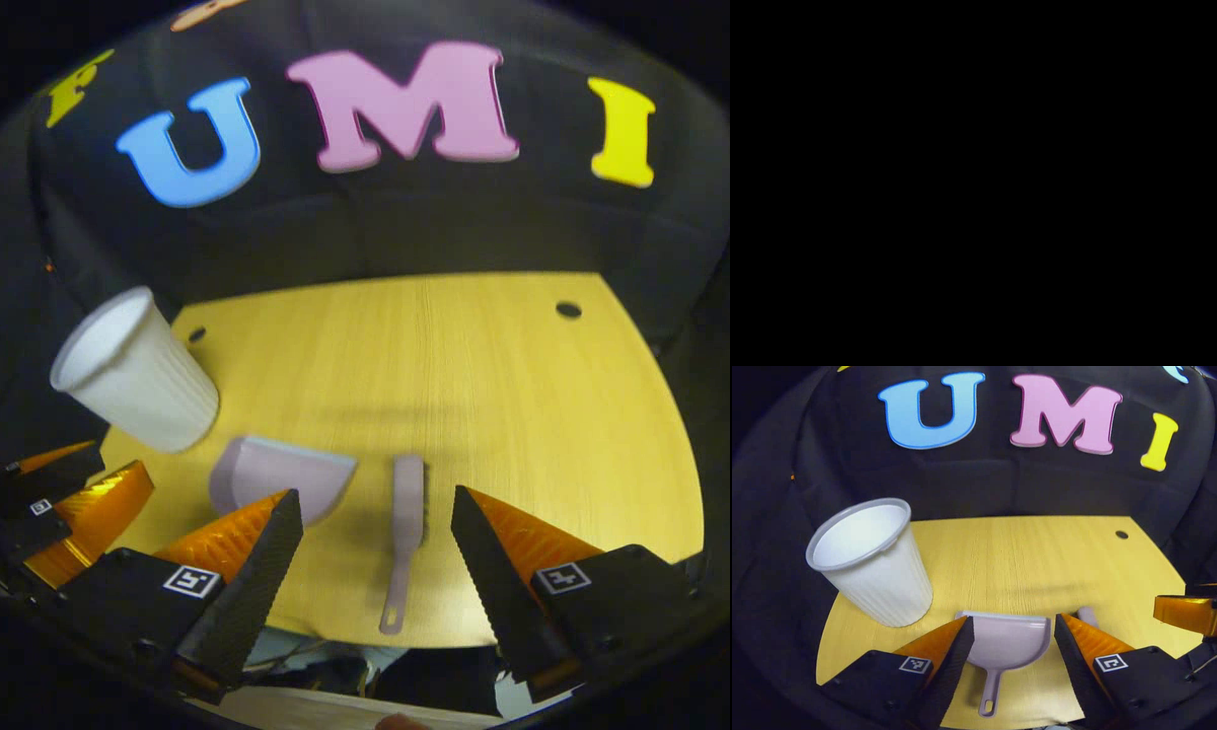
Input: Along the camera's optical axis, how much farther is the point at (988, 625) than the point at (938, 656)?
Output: 27.9cm
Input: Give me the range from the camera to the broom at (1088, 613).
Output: 31.9cm
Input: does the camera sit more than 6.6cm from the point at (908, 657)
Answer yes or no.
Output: Yes
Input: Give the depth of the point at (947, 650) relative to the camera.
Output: 10.0cm
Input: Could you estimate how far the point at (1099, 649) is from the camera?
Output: 8.0cm
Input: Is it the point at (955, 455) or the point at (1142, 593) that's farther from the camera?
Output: The point at (955, 455)
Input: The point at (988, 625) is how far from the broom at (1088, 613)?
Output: 20.1cm
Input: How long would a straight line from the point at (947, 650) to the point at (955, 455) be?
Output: 54.3cm
